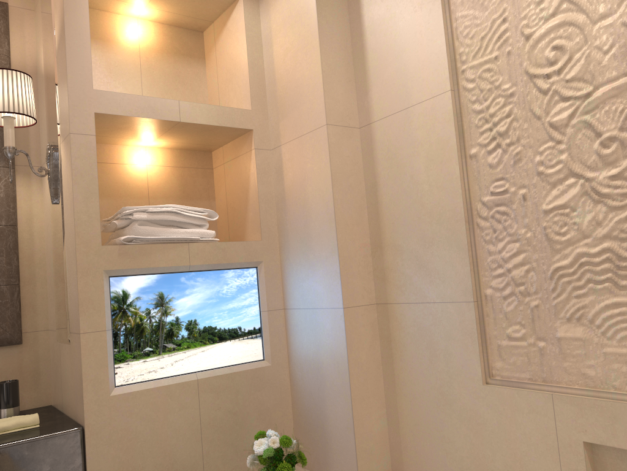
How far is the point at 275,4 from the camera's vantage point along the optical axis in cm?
215

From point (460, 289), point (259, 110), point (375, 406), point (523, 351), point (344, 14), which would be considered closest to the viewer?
point (523, 351)

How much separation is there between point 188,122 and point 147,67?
51 cm

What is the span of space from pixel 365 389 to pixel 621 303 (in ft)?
2.88

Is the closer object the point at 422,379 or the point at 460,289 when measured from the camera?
the point at 460,289

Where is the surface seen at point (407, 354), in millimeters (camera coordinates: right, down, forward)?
(314, 398, 1815)

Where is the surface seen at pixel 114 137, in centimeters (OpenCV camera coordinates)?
(-77, -38, 210)

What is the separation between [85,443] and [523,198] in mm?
1487

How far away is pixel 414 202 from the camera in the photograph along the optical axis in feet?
5.83

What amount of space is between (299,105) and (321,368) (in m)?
0.97

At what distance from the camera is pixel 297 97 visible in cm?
204

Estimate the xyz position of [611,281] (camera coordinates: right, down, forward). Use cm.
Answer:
(72, 11, 131)

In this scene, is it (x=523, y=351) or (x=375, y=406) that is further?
(x=375, y=406)

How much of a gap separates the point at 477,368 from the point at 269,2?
1597 mm

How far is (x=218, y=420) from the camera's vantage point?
1.93 meters

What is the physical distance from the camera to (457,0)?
5.41 feet

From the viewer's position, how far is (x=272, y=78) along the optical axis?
2.18 meters

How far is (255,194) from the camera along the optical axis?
2157 mm

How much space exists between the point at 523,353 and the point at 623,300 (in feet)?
1.03

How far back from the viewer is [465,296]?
5.30 feet

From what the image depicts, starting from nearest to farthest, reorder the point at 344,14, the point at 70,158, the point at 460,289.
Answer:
the point at 460,289
the point at 70,158
the point at 344,14

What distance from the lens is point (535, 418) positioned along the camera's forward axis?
56.8 inches
